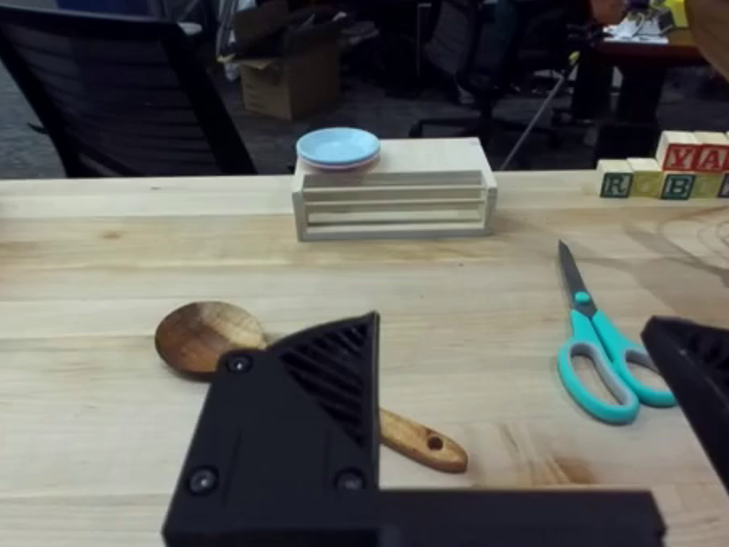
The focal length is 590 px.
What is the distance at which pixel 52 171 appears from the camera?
8.446 feet

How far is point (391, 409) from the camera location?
1.247 feet

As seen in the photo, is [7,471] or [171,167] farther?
[171,167]

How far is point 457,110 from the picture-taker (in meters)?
3.259

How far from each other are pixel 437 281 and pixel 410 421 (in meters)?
0.162

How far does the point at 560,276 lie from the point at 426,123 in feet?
8.580

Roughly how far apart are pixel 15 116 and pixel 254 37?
1318 millimetres

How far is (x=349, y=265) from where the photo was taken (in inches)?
20.22

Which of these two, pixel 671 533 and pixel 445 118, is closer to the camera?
pixel 671 533

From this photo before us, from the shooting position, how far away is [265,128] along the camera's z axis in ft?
10.357

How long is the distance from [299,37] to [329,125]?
1.488 ft

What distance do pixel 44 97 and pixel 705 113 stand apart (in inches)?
121.48

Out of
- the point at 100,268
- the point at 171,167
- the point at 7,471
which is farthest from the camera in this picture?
the point at 171,167

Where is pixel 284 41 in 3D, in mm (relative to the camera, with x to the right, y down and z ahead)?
(-397, -1160, 2967)

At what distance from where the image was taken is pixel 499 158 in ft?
8.883

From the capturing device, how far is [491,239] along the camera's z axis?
542 mm

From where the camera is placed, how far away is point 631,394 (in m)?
0.366

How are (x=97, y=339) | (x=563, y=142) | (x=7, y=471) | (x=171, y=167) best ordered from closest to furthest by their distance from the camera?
(x=7, y=471) < (x=97, y=339) < (x=171, y=167) < (x=563, y=142)

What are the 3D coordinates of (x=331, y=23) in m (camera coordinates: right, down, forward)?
(-0.175, -1.339, 3.175)

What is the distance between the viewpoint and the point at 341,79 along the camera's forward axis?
3686 mm

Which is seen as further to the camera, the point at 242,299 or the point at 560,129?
the point at 560,129

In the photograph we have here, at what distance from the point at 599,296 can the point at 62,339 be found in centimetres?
41.7

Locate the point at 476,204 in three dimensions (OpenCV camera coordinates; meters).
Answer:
(0.103, -0.063, 0.534)
